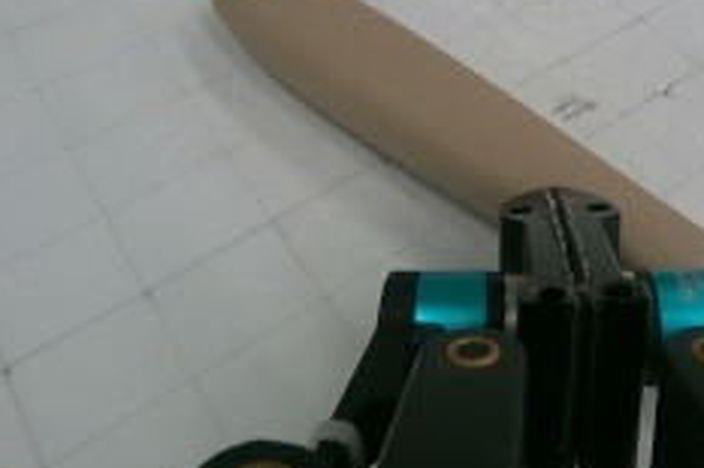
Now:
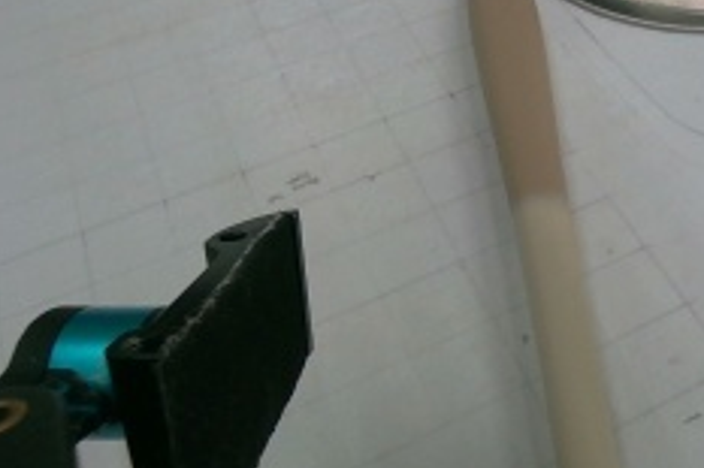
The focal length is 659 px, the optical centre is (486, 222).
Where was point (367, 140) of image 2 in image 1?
[632, 46]
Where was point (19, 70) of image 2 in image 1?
[71, 7]
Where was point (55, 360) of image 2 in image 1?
on the gripper
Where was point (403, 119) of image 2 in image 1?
[664, 15]
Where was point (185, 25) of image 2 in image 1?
out of view
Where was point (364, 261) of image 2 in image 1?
out of view
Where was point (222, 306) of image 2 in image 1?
on the gripper
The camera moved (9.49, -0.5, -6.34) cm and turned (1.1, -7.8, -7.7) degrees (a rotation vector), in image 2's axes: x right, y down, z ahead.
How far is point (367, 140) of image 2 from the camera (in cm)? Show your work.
Same point in image 1: (632, 46)
Lens distortion: small
Corrected for the turn = (632, 46) rotated by (-1.1, 7.8, 7.7) degrees = (751, 80)
Shift in x = 751 - 367 = 384 px
Pixels from centre = 751 - 486 = 265 px
Depth = (focal length · move right - pixels from centre · move ahead) / shift = (659 · 9.49 - 265 · (-6.34)) / 384 = (6253.91 - (-1680.1)) / 384 = 7934.01 / 384 = 20.7 cm
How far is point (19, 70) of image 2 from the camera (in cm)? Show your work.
Same point in image 1: (71, 7)
Lens distortion: small
Corrected for the turn = (71, 7) rotated by (-1.1, 7.8, 7.7) degrees = (217, -9)
Shift in x = 217 - 19 = 198 px
Pixels from centre = 217 - 486 = -269 px
Depth = (focal length · move right - pixels from centre · move ahead) / shift = (659 · 9.49 - (-269) · (-6.34)) / 198 = (6253.91 - 1705.46) / 198 = 4548.45 / 198 = 23.0 cm
